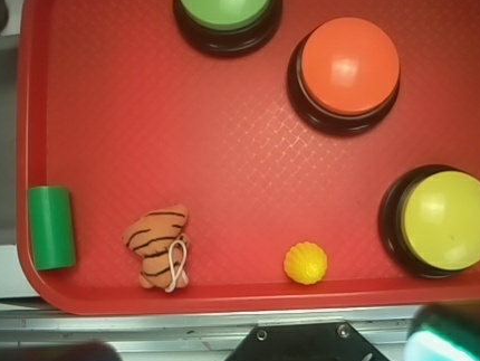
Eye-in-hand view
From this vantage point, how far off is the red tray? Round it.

Approx. 0.30m

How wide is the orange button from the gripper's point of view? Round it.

Approx. 0.07m

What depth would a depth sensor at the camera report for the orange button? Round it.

Approx. 0.26m

